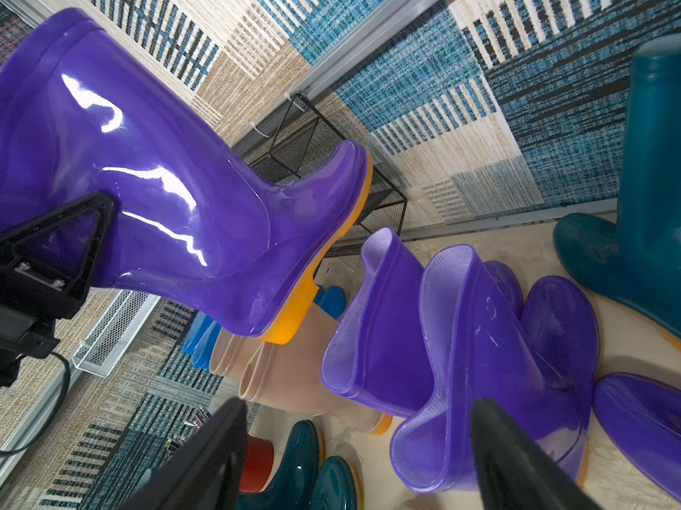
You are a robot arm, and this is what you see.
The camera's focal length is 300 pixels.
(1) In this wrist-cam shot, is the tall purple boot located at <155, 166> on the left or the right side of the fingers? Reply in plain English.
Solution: For the tall purple boot located at <155, 166>, it's left.
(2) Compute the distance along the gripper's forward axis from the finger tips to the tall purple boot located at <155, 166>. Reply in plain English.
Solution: Approx. 18.0 centimetres.
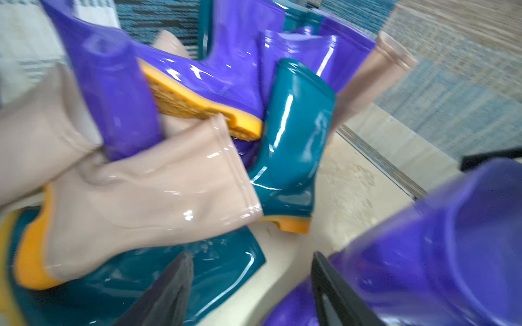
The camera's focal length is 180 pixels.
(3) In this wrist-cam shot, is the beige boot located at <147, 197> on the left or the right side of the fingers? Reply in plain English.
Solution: For the beige boot located at <147, 197>, it's left.
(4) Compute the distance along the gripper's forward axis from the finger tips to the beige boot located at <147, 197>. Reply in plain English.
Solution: Approx. 13.4 centimetres.
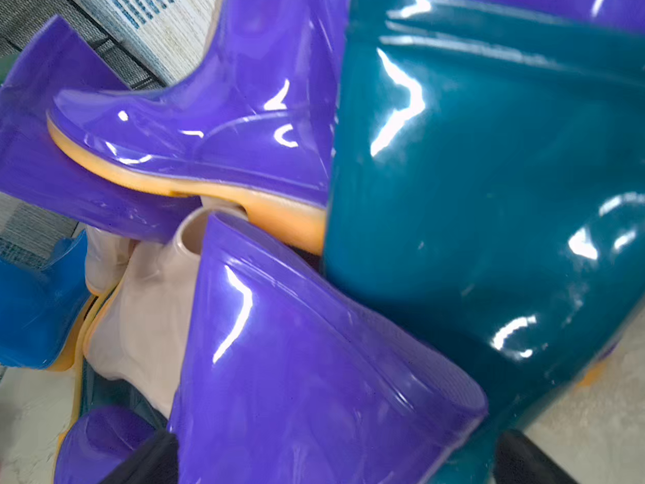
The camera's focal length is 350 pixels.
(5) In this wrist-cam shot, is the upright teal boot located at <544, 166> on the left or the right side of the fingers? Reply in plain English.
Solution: For the upright teal boot located at <544, 166>, it's right.
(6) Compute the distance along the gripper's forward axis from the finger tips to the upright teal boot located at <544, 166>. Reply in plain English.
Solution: Approx. 6.8 centimetres.
